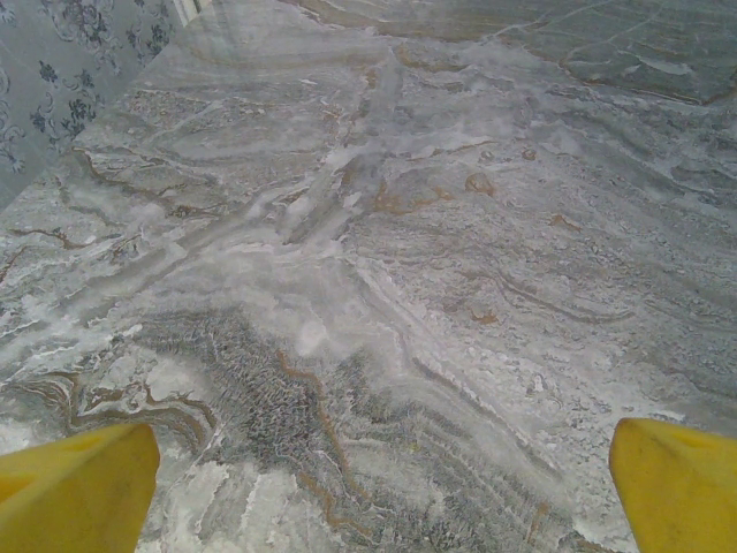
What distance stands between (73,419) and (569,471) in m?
0.168

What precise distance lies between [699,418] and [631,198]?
10.2cm

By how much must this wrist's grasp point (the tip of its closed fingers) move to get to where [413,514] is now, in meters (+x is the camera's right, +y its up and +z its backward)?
(0.011, -0.035, -0.040)

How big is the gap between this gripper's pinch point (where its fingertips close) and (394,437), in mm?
57

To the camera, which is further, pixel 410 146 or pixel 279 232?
pixel 410 146

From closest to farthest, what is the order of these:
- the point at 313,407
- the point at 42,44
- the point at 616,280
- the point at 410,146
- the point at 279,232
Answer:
the point at 313,407 < the point at 616,280 < the point at 279,232 < the point at 410,146 < the point at 42,44

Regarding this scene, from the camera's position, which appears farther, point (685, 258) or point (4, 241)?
point (4, 241)

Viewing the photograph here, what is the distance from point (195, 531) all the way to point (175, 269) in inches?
4.25

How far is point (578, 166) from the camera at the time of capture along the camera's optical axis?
0.220m

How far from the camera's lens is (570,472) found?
0.449 feet

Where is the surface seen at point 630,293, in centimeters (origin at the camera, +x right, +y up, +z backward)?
(9.9, -0.6, -17.4)

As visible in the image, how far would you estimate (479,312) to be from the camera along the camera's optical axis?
17.3 cm

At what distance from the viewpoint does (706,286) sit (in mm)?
173

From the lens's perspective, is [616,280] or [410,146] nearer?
[616,280]

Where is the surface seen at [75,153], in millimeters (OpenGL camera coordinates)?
(-171, 71, -256)

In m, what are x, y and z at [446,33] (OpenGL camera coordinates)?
(0.050, 0.168, -0.310)

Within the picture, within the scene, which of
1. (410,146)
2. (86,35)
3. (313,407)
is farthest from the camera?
(86,35)

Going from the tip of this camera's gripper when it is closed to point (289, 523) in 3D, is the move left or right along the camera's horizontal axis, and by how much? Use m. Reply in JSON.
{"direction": "left", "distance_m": 0.027}

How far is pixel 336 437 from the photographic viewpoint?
0.149 m

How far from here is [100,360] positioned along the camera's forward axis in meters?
0.173

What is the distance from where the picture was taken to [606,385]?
0.501 feet

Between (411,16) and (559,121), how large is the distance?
0.514ft

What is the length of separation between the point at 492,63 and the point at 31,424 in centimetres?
29.6

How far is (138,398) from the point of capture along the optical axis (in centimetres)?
16.2

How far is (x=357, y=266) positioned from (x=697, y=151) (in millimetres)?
178

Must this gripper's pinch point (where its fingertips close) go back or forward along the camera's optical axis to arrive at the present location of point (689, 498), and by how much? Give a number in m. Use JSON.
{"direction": "back", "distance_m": 0.022}

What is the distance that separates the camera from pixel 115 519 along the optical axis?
0.081 m
